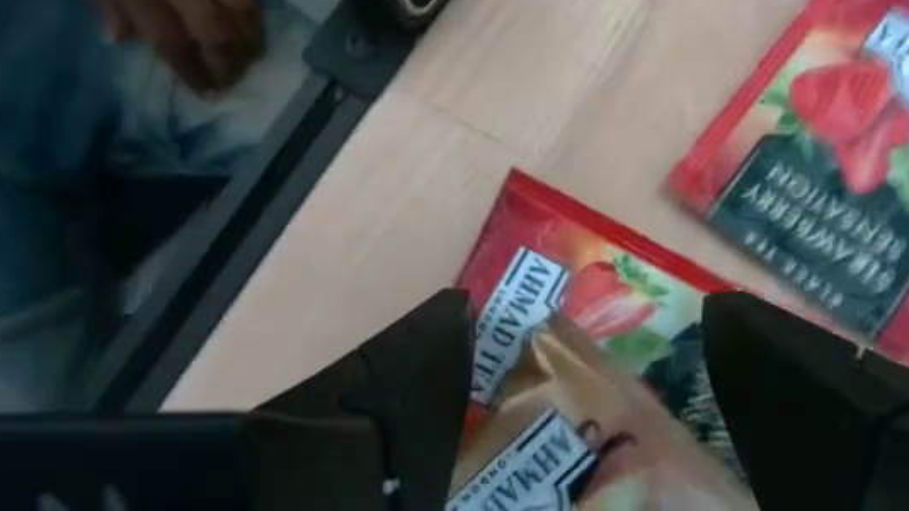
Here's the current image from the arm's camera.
Say how far the tool tip is from the red sachet seen at column 569, row 309. Report lengths in inches.
I'd put it at 0.2in.

How far are the tips of the gripper jaws from the strawberry sachet seen at column 874, row 154? Report lengths in inches.
Around 2.7in, I'd say.

